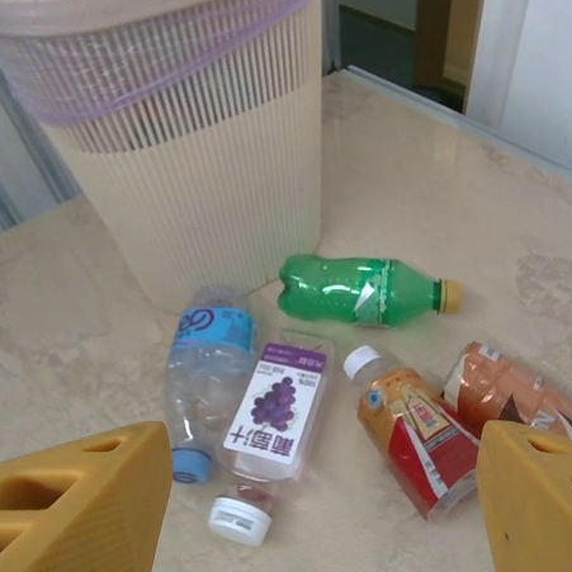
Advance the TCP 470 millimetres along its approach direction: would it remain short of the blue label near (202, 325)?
no
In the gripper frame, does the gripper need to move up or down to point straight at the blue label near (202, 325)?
down
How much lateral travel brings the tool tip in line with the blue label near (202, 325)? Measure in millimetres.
left by 104 millimetres
